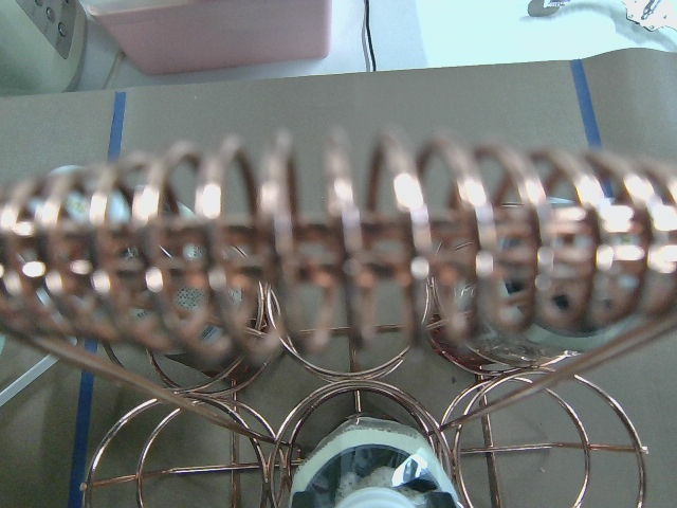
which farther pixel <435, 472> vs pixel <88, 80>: Pixel <88, 80>.
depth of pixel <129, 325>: 13.1 centimeters.
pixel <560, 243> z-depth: 11.5 centimeters.
